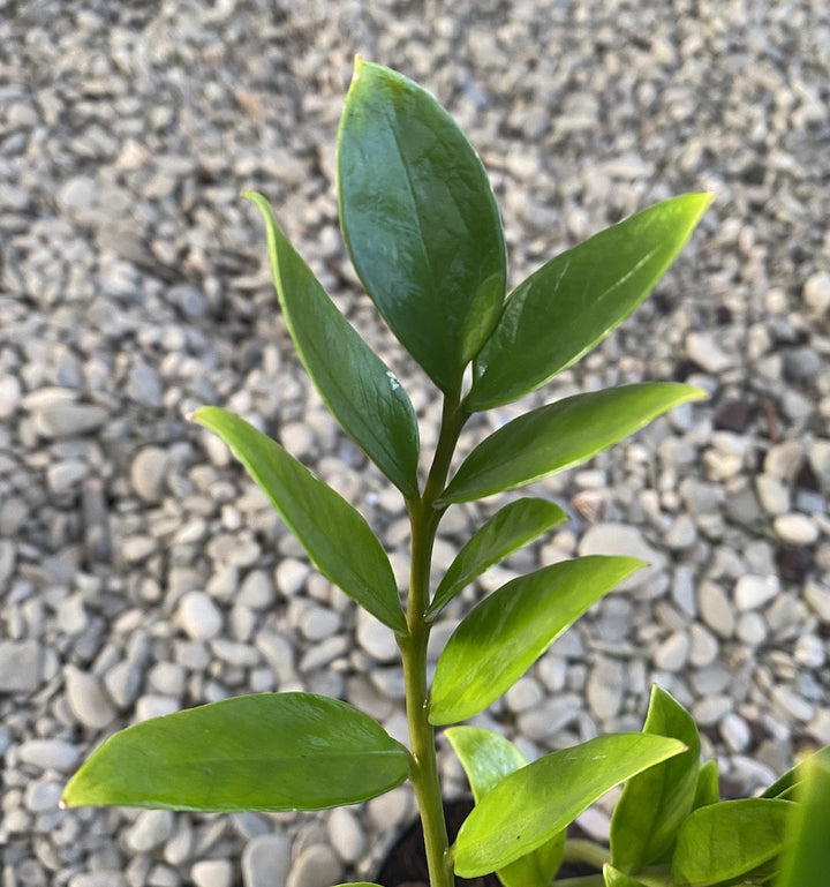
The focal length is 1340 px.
[request] In this picture, how far from the camera is the spot at pixel (10, 421)?
A: 51.3 centimetres
B: 206.0 centimetres
C: 412.6 centimetres
D: 102.8 centimetres
[reply] A
[request] Please report the distance between the lens and the pebble seen at (88, 699).
A: 112.9 centimetres
B: 71.8 centimetres
C: 45.7 centimetres
D: 177.4 centimetres
[reply] C
[request] From this vantage point, how far off is the gray stone seen at (624, 547)?
A: 90.1 centimetres
B: 49.7 centimetres
[reply] B
[request] I'd like the distance from the camera to the green leaf seen at (246, 759).
A: 38.9 centimetres
B: 26.2 centimetres
[reply] B
[request] What's the range from the camera to the spot at pixel (273, 385)?
A: 8.1 centimetres
B: 54.0 centimetres
C: 28.7 centimetres
D: 15.2 centimetres
[reply] B
[request] Could you estimate how far the spot at pixel (137, 610) is from the camera?
A: 24.5 centimetres
B: 94.1 centimetres
C: 184.5 centimetres
D: 48.0 centimetres
[reply] D
[request] what depth is the spot at pixel (723, 470) at
A: 52.5 centimetres
B: 28.5 centimetres
[reply] A
[request] How much is the distance from the green leaf seen at (246, 759) to the gray stone seen at (624, 547)?
A: 98.6 centimetres
B: 50.8 centimetres
C: 191.5 centimetres
D: 26.2 centimetres
[reply] D
